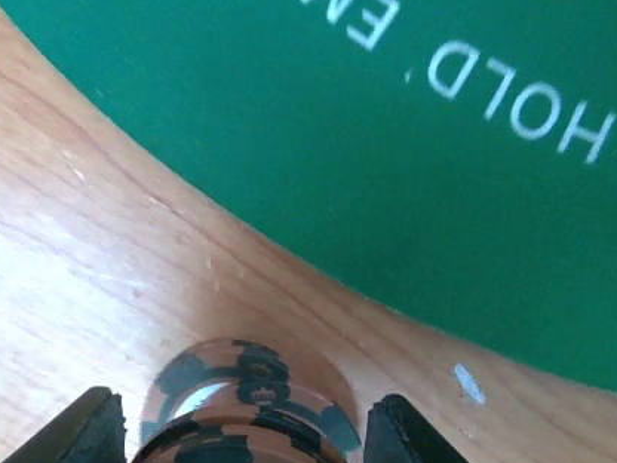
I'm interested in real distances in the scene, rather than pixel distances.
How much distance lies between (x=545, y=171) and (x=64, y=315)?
0.11 meters

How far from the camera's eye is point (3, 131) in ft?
0.39

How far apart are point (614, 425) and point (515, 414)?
21 mm

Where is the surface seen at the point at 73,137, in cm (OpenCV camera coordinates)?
(-5.1, -2.0, 12.0)

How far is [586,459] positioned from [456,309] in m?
0.04

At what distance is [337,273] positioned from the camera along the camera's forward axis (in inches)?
4.90

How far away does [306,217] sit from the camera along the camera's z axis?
12.2 cm

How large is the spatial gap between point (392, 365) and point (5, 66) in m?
0.11

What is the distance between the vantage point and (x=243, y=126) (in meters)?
0.12

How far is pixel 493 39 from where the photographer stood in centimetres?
11.7

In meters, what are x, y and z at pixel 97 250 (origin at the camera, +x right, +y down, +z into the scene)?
(-0.047, 0.004, 0.124)

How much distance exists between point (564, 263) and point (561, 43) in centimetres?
4.4

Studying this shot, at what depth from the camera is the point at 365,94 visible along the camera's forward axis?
0.12 metres

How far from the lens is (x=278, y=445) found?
8.4 centimetres

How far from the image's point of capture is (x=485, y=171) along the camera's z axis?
12.2 centimetres

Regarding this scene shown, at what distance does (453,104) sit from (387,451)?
0.07 m

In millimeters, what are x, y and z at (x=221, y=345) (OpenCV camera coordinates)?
(-19, 25, 126)

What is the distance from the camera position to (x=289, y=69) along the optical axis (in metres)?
0.12
